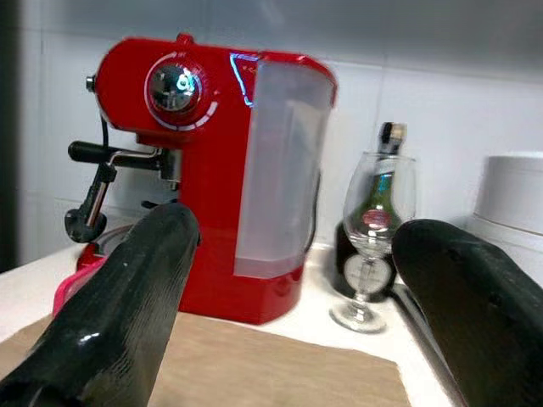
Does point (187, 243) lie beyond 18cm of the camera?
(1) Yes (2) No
2
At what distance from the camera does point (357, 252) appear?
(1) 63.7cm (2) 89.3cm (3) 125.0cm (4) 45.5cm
4
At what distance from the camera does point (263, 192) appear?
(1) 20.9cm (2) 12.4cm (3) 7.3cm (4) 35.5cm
4
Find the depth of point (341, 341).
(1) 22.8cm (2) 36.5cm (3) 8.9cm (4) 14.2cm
2
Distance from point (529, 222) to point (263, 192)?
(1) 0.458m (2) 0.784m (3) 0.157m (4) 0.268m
4
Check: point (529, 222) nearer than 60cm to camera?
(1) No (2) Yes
2
